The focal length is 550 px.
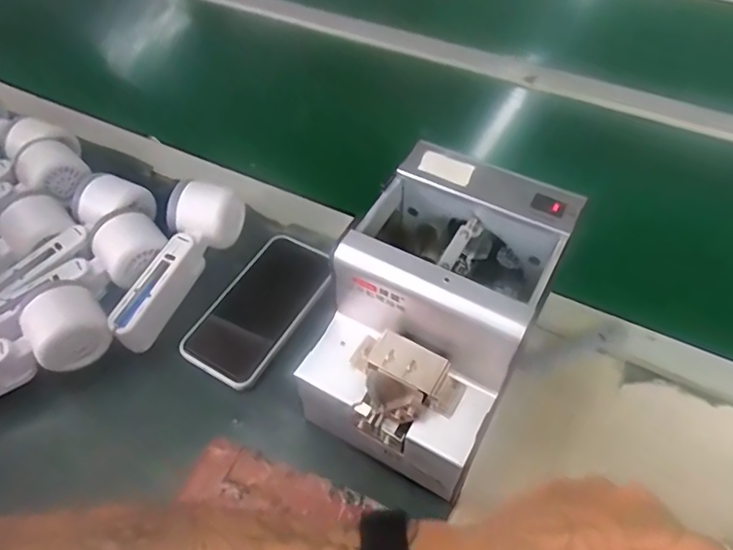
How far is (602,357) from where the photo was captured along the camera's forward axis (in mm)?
440

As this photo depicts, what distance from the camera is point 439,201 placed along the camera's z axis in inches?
15.21

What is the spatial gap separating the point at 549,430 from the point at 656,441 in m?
0.076

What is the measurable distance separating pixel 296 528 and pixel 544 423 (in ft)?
0.763

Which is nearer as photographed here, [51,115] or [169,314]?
[169,314]

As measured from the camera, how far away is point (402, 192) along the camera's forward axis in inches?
15.47

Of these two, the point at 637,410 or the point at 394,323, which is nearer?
the point at 394,323

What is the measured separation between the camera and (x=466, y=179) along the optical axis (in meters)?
0.364

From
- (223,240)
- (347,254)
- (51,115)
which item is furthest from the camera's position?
(51,115)

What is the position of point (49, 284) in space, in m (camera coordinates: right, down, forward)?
(-0.251, 0.008, 0.429)

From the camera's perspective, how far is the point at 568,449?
16.06 inches

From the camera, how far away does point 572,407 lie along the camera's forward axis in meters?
0.423

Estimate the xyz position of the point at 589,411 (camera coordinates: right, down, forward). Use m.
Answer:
(0.169, 0.103, 0.422)

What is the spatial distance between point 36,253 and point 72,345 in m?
0.087

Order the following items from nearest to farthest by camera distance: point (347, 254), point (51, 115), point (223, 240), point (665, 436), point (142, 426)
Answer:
point (347, 254)
point (665, 436)
point (142, 426)
point (223, 240)
point (51, 115)

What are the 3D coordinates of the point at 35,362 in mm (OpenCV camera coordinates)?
(-254, 67, 416)

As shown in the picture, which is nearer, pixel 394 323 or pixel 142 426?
pixel 394 323

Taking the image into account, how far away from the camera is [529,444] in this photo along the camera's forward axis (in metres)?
0.408

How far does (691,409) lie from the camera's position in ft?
1.361

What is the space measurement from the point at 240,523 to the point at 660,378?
1.104 ft

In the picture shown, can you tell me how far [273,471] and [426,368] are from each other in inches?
4.81

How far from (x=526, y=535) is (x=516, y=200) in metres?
0.197

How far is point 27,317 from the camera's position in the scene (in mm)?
414
